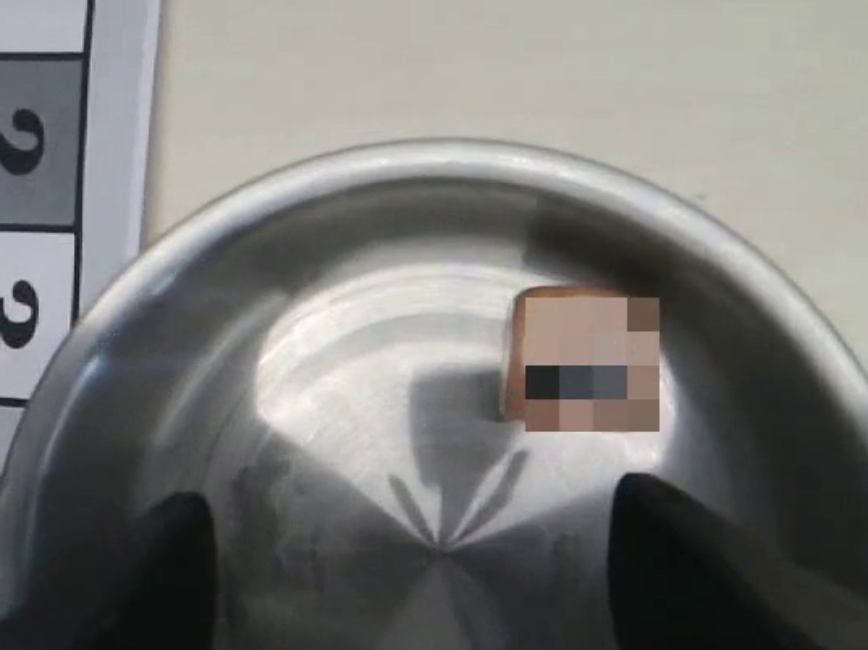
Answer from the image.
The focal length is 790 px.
How wide must the gripper open to fit around the die near [582, 358], in m?
Around 0.030 m.
For the log: distance between the die near [582, 358] and the bowl near [349, 170], in m?
Around 0.060 m.
The bowl near [349, 170] — depth, in m?
Around 0.158 m.
